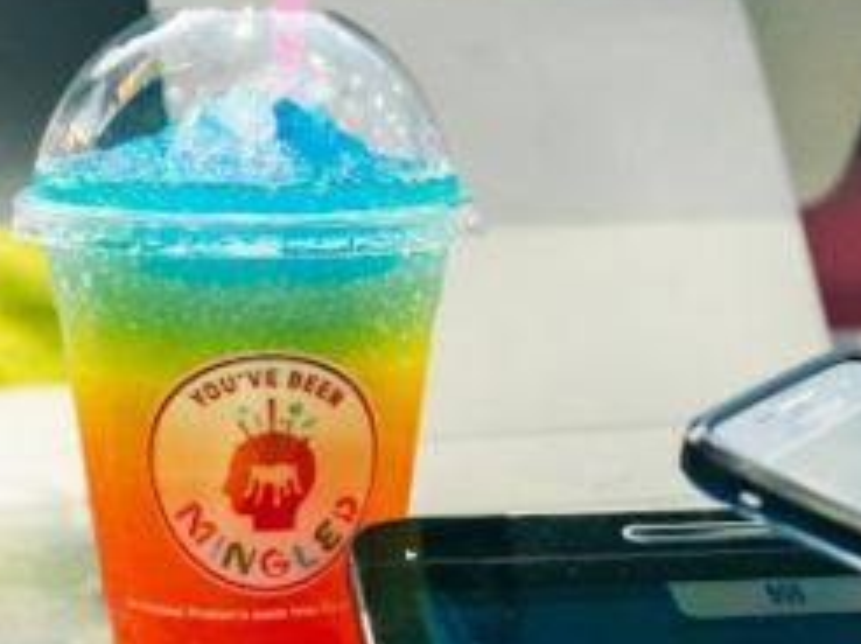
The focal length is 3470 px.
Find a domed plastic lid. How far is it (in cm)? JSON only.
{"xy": [243, 145], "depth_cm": 75.1}
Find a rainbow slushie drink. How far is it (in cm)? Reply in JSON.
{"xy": [239, 341], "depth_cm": 73.8}
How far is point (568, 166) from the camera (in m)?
1.00
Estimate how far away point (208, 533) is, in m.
0.74
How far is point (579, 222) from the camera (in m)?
1.00
